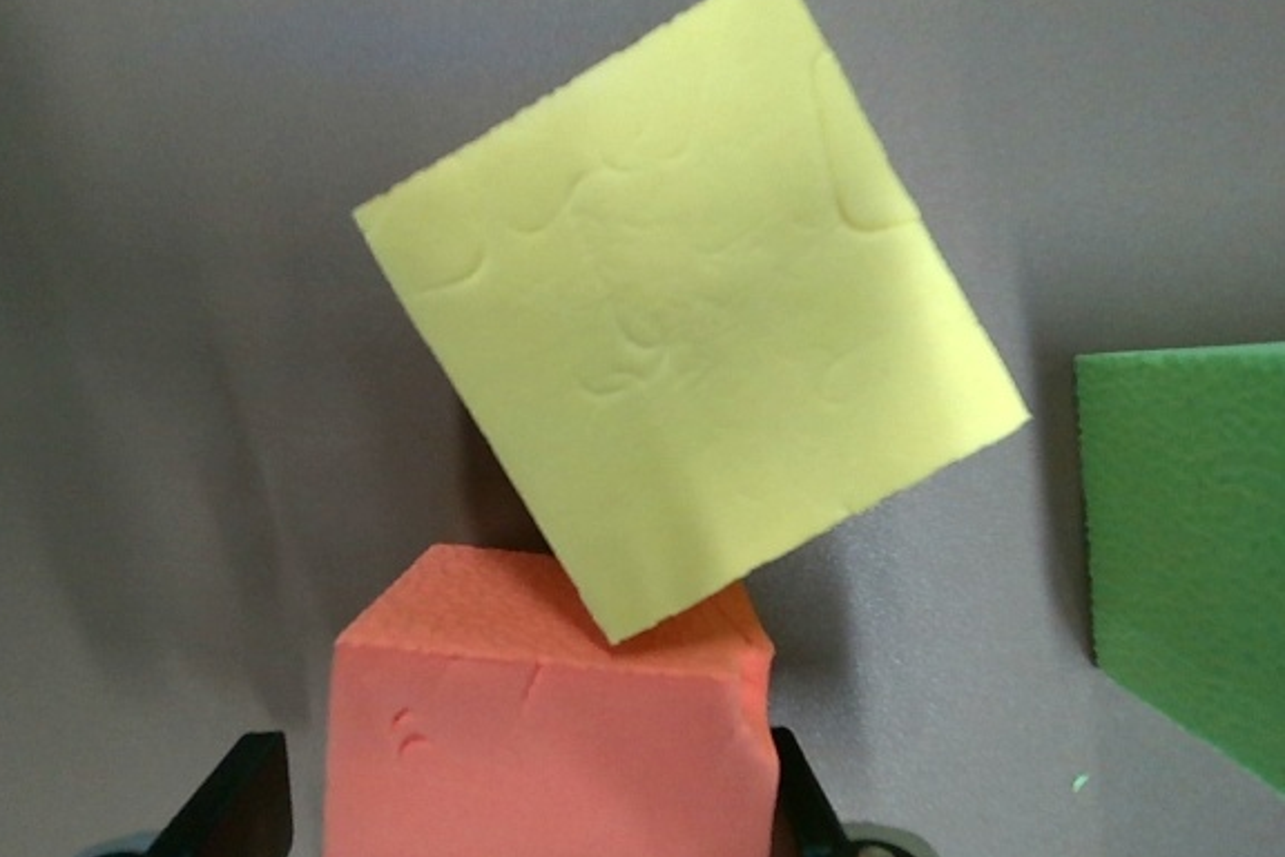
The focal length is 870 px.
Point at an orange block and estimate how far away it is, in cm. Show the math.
Position in the image: (554, 793)
Opposite edges: (328, 755), (776, 779)
Apparent size = √((776 - 328)² + (779 - 755)²) = 449 px
True size ≈ 5.5 cm
Depth = focal length × true size / apparent size = 870 × 5.5 / 449 = 10.7 cm
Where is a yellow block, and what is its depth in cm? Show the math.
Position in the image: (677, 284)
Opposite edges: (565, 86), (819, 532)
Apparent size = √((819 - 565)² + (532 - 86)²) = 513 px
True size ≈ 6.0 cm
Depth = focal length × true size / apparent size = 870 × 6.0 / 513 = 10.2 cm
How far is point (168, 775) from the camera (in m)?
0.17
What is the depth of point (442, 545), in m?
0.16
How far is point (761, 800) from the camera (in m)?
0.10
